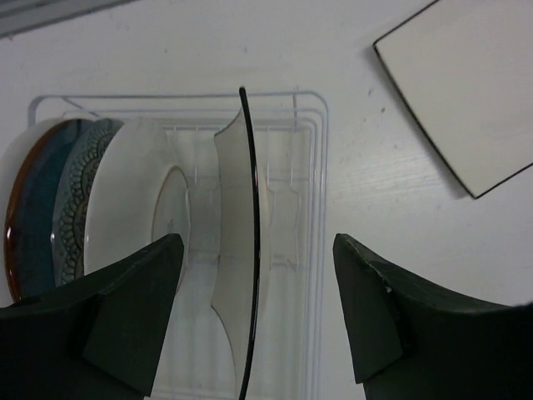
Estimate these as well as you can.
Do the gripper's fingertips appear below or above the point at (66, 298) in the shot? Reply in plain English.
The gripper's fingertips appear above the point at (66, 298) in the shot.
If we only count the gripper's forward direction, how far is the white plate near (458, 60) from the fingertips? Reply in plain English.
0.262 meters more.
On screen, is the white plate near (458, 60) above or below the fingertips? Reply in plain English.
In the shot, the white plate near (458, 60) is above the fingertips.
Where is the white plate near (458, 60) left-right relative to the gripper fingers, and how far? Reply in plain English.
Should be 0.213 meters right.
